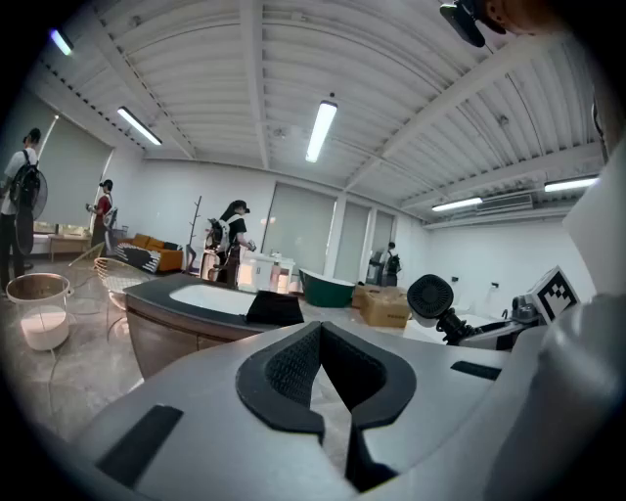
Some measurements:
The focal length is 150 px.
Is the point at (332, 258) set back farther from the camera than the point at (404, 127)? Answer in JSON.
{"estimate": true}
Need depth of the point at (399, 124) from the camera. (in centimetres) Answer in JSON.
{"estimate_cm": 152}
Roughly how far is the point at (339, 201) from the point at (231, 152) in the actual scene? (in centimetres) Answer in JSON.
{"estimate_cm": 293}
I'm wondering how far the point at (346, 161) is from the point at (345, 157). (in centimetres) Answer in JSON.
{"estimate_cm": 16}
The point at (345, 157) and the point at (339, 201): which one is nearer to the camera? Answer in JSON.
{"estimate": "point at (345, 157)"}
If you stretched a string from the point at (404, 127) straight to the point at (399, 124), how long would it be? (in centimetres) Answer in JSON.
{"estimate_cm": 8}
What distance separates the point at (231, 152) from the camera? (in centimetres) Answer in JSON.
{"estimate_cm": 280}
